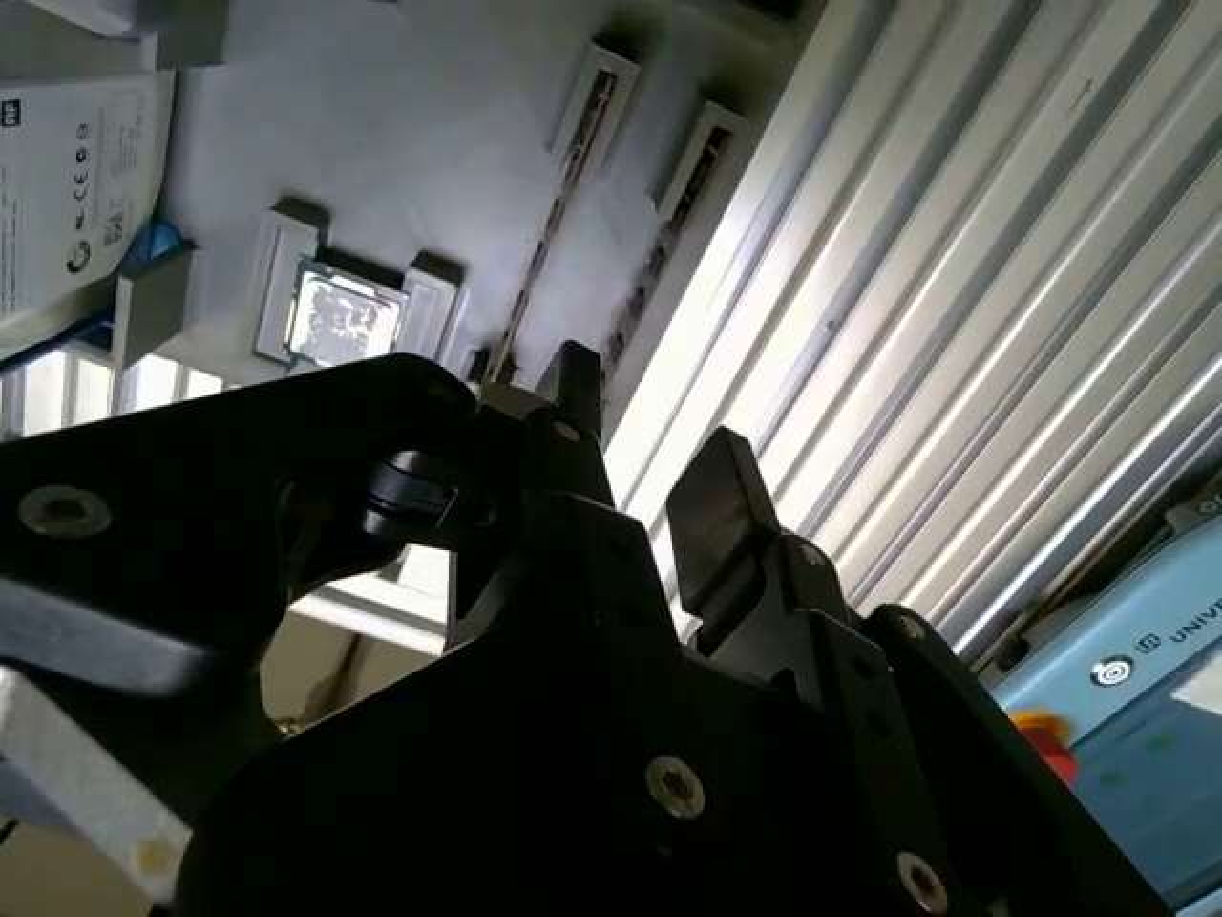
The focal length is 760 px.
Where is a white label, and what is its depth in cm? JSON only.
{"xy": [79, 142], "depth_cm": 19.3}
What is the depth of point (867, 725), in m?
0.080
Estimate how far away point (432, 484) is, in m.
0.098
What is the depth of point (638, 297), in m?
0.262
